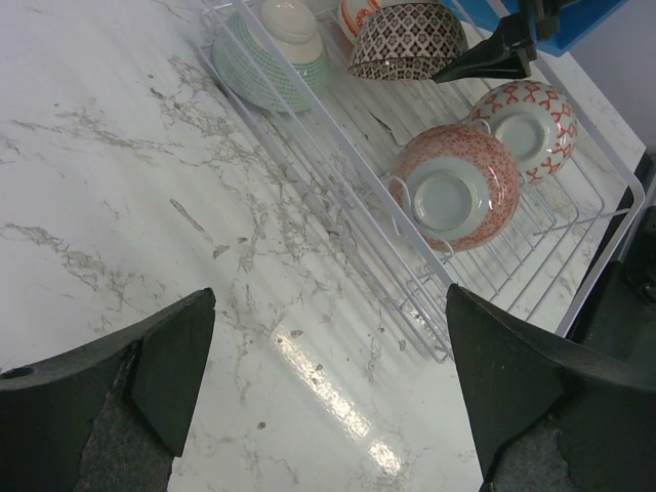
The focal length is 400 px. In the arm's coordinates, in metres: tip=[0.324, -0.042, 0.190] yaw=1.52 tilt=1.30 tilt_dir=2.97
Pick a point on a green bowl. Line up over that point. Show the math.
Green bowl: at (236, 69)
Spot straight below the gripper: (241, 357)
Offset right in the image ≈ -0.033 m
Offset up in the image ≈ 0.234 m
Image right, in the arm's axes = (cos(yaw), sin(yaw)) = (cos(1.52), sin(1.52)) = (0.051, 0.999)
Image up, in the arm's axes = (-sin(yaw), cos(yaw)) = (-0.999, 0.051)
Move = offset right · image right + offset up · image up = -0.033 · (0.051, 0.999) + 0.234 · (-0.999, 0.051) = (-0.235, -0.021) m
Target = tip + move = (0.324, -0.042) + (-0.235, -0.021) = (0.089, -0.063) m
Length of the move = √((-0.235)² + (-0.021)²) = 0.236 m
Lined up before the move (within 0.02 m)? 0.236 ≥ 0.02, so no
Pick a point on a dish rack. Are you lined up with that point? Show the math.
Dish rack: at (525, 277)
Spot straight below the gripper: (241, 357)
Offset right in the image ≈ 0.328 m
Offset up in the image ≈ 0.110 m
Image right, in the arm's axes = (cos(yaw), sin(yaw)) = (cos(1.52), sin(1.52)) = (0.051, 0.999)
Image up, in the arm's axes = (-sin(yaw), cos(yaw)) = (-0.999, 0.051)
Move = offset right · image right + offset up · image up = 0.328 · (0.051, 0.999) + 0.110 · (-0.999, 0.051) = (-0.093, 0.333) m
Target = tip + move = (0.324, -0.042) + (-0.093, 0.333) = (0.231, 0.291) m
Length of the move = √((-0.093)² + 0.333²) = 0.346 m
Lined up (within 0.02 m)? 0.346 ≥ 0.02, so no
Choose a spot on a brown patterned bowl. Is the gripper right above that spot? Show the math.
Brown patterned bowl: at (408, 40)
Spot straight below the gripper: (241, 357)
Offset right in the image ≈ 0.093 m
Offset up in the image ≈ 0.242 m
Image right, in the arm's axes = (cos(yaw), sin(yaw)) = (cos(1.52), sin(1.52)) = (0.051, 0.999)
Image up, in the arm's axes = (-sin(yaw), cos(yaw)) = (-0.999, 0.051)
Move = offset right · image right + offset up · image up = 0.093 · (0.051, 0.999) + 0.242 · (-0.999, 0.051) = (-0.237, 0.105) m
Target = tip + move = (0.324, -0.042) + (-0.237, 0.105) = (0.087, 0.063) m
Length of the move = √((-0.237)² + 0.105²) = 0.259 m
Lined up (within 0.02 m)? 0.259 ≥ 0.02, so no
